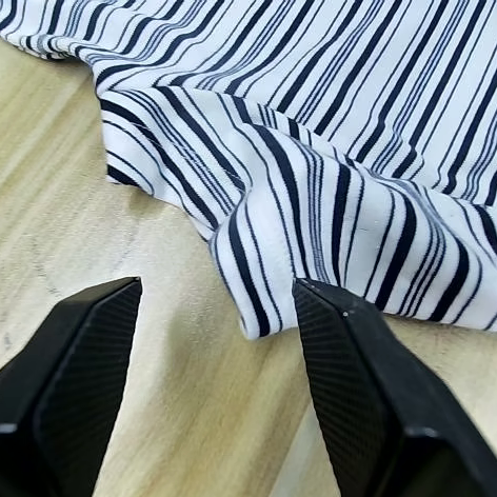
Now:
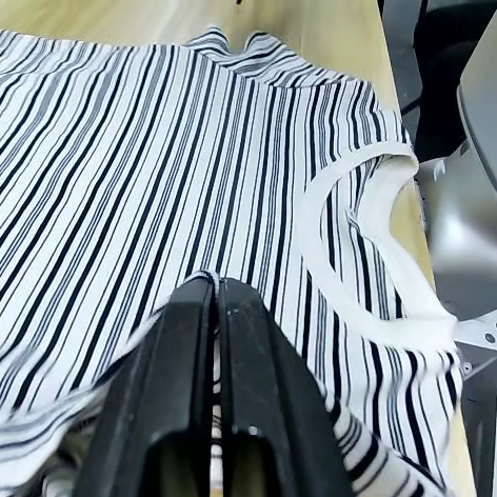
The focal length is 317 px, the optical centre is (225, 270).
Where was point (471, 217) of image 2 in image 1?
out of view
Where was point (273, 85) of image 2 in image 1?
out of view
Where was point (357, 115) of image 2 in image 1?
out of view
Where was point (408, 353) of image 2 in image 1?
out of view
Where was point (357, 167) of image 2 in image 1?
out of view
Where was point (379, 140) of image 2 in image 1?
out of view
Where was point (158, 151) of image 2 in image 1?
out of view
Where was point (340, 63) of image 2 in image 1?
out of view
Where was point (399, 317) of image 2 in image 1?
out of view
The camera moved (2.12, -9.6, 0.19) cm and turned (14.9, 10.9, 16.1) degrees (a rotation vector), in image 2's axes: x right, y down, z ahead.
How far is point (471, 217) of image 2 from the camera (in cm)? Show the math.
Match in image 1: out of view, so can't triangulate
Estimated depth ≈ 21.4 cm
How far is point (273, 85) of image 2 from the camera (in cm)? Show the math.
Match in image 1: out of view, so can't triangulate
Estimated depth ≈ 28.4 cm
